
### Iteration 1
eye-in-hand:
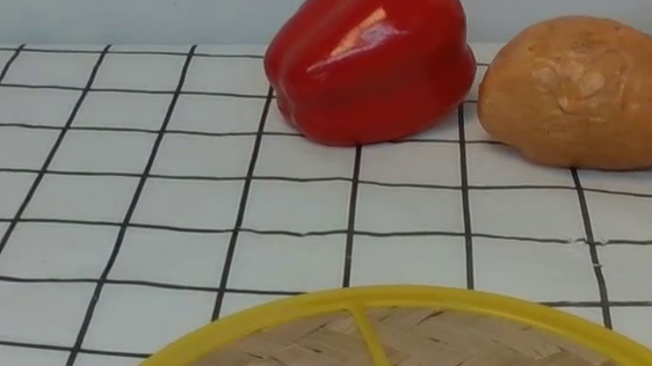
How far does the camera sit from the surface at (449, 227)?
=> Approx. 0.442 meters.

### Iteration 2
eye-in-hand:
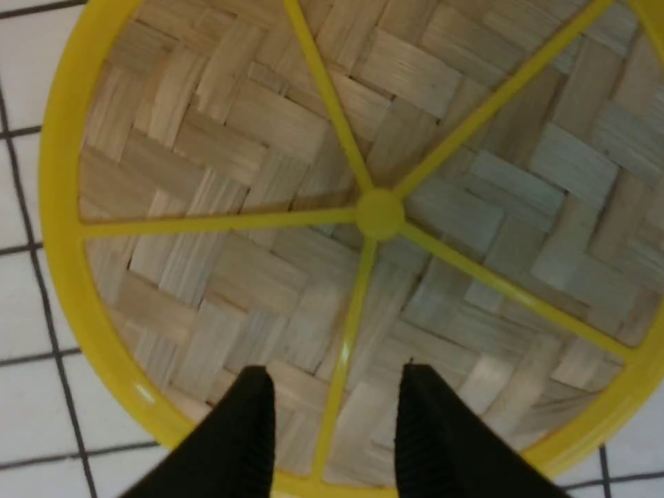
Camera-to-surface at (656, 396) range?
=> Approx. 0.198 meters.
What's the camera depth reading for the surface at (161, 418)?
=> Approx. 0.194 meters.
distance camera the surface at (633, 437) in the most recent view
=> Approx. 0.201 meters.

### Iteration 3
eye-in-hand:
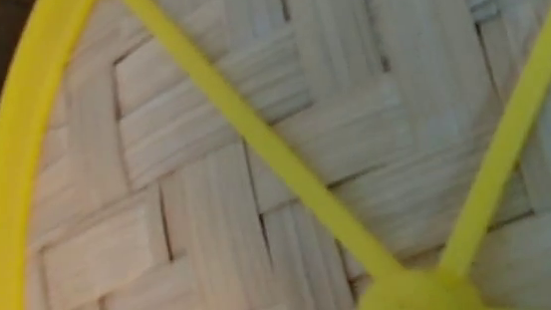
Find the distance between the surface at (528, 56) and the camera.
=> Approx. 0.136 meters.
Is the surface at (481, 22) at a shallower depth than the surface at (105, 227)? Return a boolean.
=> True
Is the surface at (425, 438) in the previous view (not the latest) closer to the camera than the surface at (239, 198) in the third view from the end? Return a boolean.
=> True
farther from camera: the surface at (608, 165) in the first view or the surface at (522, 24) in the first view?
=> The surface at (522, 24) in the first view.
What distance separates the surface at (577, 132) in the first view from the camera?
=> Approx. 0.458 meters.
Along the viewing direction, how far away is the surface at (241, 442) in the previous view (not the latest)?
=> Approx. 0.086 meters.
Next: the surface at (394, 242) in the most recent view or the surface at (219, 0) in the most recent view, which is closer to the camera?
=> The surface at (394, 242) in the most recent view.
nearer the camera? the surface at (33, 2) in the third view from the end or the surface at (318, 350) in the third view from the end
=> The surface at (318, 350) in the third view from the end.
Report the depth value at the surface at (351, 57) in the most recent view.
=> Approx. 0.151 meters.
